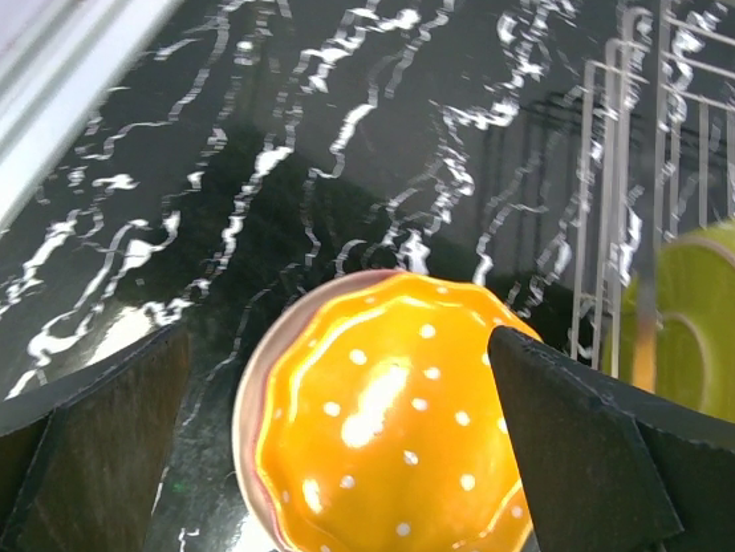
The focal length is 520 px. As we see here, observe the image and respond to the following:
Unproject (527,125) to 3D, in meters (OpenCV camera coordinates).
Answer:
(0.130, -0.123, 0.425)

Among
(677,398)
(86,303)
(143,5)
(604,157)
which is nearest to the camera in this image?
(677,398)

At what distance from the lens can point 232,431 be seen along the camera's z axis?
32.9 cm

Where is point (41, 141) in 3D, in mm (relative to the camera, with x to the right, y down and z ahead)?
(-209, -87, 322)

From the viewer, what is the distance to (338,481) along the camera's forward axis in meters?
0.314

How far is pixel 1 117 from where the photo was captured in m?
0.327

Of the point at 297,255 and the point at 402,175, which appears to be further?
the point at 402,175

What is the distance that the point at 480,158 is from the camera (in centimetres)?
40.8

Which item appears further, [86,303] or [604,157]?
[604,157]

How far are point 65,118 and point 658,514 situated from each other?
0.373 metres

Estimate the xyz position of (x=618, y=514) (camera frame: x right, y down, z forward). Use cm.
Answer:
(4.0, 3.8, 8.2)

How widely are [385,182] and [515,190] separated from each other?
0.109 meters

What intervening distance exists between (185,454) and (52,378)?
9.2 centimetres

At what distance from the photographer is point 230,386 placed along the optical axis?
1.089ft

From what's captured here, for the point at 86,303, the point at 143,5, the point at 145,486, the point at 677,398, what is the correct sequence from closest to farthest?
the point at 145,486 → the point at 677,398 → the point at 86,303 → the point at 143,5

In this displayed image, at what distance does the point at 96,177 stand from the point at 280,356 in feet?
0.545

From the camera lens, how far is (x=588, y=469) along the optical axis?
9.2 cm

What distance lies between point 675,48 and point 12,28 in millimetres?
553

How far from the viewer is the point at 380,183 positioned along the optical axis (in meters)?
0.380

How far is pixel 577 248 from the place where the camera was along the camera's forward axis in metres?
0.424

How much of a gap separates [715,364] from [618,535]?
0.234m

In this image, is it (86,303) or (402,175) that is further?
(402,175)

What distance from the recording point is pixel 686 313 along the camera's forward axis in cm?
29.4
